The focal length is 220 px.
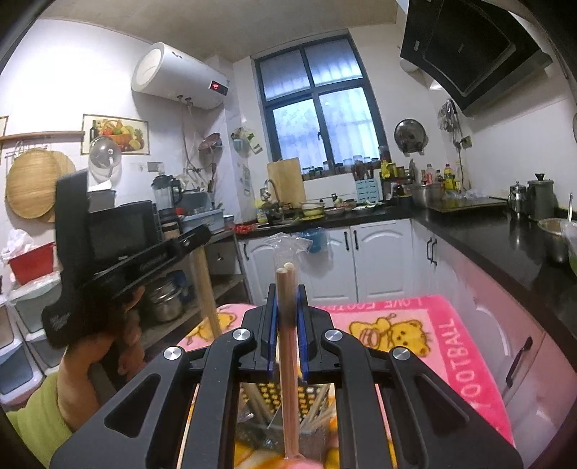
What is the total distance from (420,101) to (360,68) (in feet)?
2.342

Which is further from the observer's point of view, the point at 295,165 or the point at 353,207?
the point at 295,165

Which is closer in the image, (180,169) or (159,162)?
(159,162)

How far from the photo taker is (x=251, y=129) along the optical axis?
206.6cm

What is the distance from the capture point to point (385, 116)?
5.339 ft

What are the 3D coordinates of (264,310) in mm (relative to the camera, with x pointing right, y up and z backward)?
(-10, -34, -99)

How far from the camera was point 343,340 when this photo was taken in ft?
0.243

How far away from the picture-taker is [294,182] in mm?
2004

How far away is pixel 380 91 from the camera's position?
5.199 ft

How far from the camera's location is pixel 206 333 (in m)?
0.637

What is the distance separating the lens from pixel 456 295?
0.581 meters

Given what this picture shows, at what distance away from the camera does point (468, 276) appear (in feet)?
1.602

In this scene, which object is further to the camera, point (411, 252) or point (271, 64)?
point (271, 64)

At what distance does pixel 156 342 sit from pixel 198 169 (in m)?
1.496

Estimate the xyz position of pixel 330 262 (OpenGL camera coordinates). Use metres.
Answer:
(0.300, -0.177, -1.499)

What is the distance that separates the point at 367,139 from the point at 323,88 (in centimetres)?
71.3

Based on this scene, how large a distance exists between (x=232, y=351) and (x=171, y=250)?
0.352 feet

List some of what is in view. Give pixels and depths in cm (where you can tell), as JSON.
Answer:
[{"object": "black perforated holder", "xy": [272, 435]}, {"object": "wooden shaft", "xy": [207, 292], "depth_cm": 21.8}, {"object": "pink bear blanket", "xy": [451, 346], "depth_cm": 34.6}]
